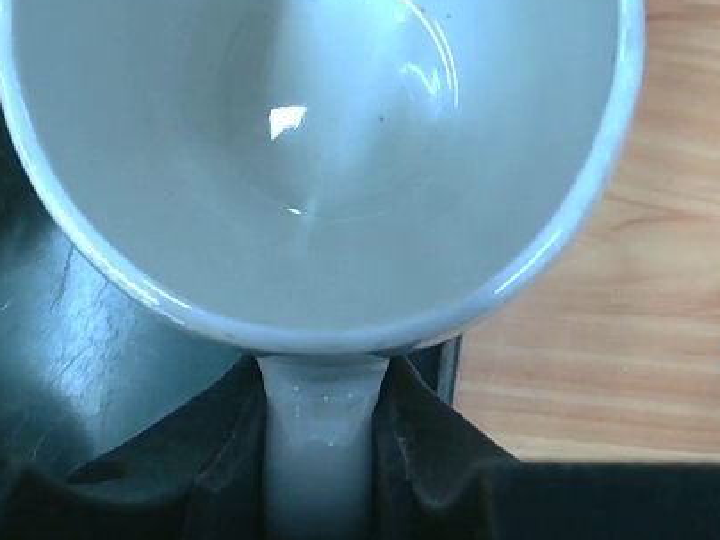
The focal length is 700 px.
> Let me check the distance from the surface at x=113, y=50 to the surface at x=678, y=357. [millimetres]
It comes to 209 mm.
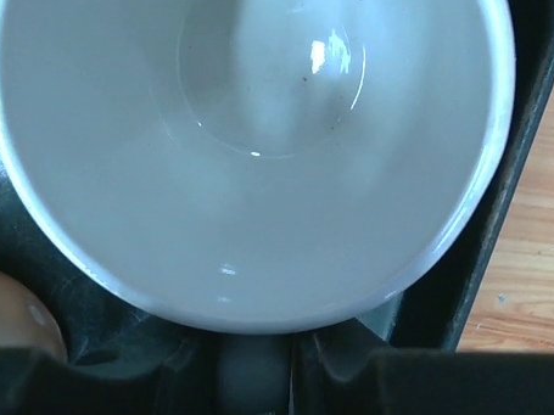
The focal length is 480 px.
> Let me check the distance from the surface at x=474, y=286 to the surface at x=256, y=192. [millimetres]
It comes to 77 mm.
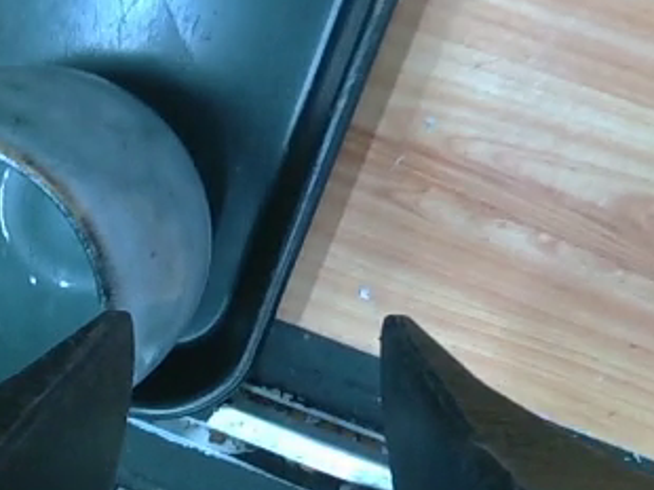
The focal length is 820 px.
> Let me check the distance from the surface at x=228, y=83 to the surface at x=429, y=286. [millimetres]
It comes to 90 mm.
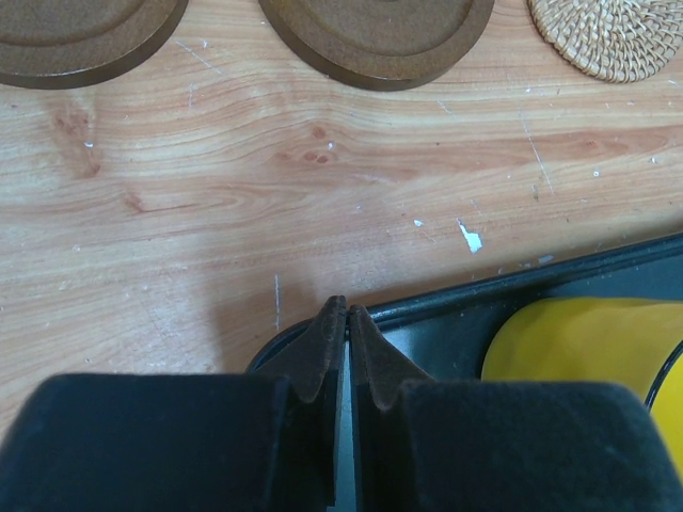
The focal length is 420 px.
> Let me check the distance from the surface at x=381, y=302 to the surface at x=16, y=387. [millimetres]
It comes to 140 mm.
